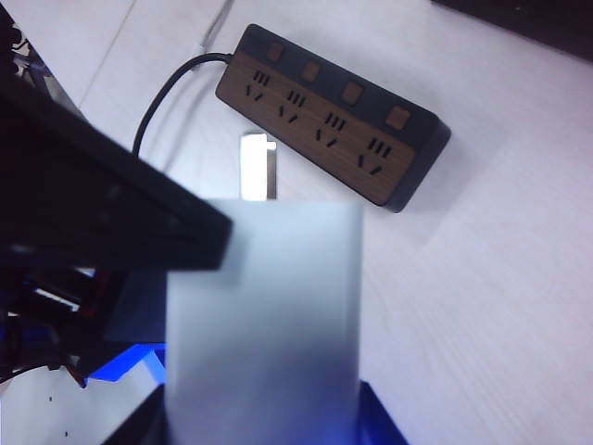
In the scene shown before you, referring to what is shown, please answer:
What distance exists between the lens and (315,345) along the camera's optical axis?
93 millimetres

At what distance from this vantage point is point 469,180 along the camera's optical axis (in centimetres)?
29.1

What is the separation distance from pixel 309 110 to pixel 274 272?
0.815 ft

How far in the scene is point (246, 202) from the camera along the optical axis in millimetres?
91

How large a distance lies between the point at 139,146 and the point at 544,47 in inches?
14.39

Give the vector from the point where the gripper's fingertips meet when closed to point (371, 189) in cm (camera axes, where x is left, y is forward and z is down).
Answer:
(-5.7, 19.6, -5.9)

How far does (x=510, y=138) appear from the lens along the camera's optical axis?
27.9cm

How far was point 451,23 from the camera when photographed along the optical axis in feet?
1.007

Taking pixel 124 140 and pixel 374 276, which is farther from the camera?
pixel 124 140

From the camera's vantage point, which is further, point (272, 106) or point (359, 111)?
point (272, 106)

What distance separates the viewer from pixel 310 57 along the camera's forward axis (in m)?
0.324

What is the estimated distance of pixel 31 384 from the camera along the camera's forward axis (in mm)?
547

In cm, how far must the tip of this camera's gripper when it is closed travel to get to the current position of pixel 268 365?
0.6

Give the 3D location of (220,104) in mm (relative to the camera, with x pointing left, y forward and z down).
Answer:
(81, 420, -117)

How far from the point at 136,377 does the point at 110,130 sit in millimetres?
288

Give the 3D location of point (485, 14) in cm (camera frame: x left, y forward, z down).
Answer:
(-12.2, 28.1, -13.7)

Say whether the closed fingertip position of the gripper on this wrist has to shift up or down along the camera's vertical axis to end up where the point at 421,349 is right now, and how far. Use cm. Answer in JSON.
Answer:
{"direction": "down", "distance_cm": 5.3}

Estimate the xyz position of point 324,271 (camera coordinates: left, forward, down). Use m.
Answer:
(-0.005, 0.092, 0.011)

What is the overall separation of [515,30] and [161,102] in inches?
12.53

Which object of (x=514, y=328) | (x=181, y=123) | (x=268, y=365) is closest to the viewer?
(x=268, y=365)

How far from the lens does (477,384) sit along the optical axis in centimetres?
27.7

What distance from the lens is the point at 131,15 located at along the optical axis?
510 mm

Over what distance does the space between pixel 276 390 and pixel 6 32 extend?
6.868 feet

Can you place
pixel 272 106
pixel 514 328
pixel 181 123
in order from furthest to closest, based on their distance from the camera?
pixel 181 123
pixel 272 106
pixel 514 328

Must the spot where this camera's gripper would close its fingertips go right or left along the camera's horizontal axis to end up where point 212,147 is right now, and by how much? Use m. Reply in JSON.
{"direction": "left", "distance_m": 0.080}

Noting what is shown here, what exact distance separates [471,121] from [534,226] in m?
0.082

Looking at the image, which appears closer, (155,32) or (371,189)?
(371,189)
